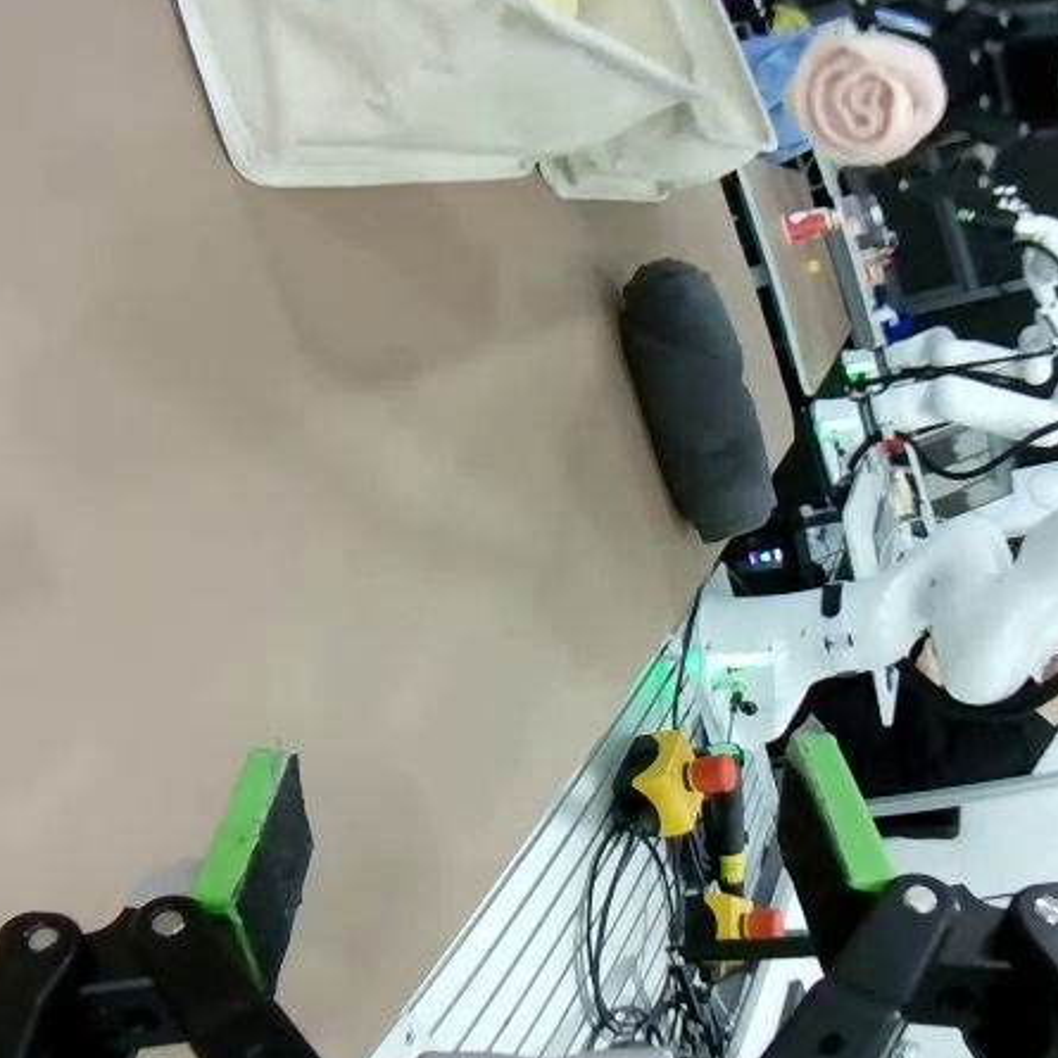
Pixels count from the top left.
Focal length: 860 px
> Check the length of the grey towel. [mm] Number only.
212
> How wide is the grey towel from the gripper's point of view (mm)? Number only.
80
> what depth is the grey towel at
[mm] Number only.
608
